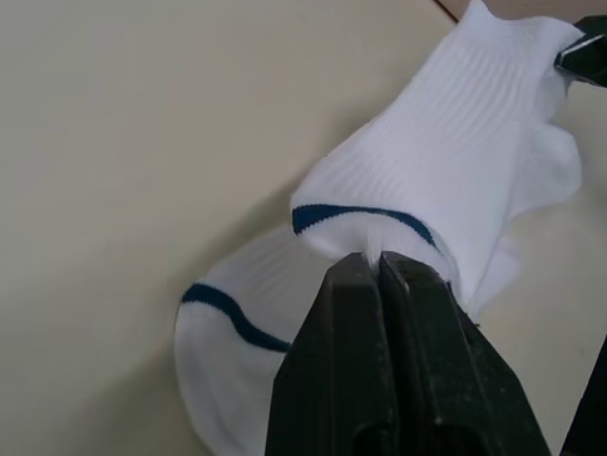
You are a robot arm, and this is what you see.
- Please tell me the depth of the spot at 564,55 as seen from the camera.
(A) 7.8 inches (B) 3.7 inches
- A
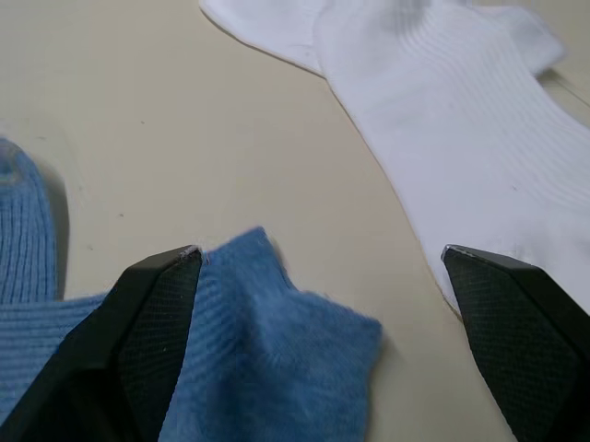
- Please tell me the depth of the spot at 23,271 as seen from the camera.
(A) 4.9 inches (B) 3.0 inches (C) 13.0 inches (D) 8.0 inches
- A
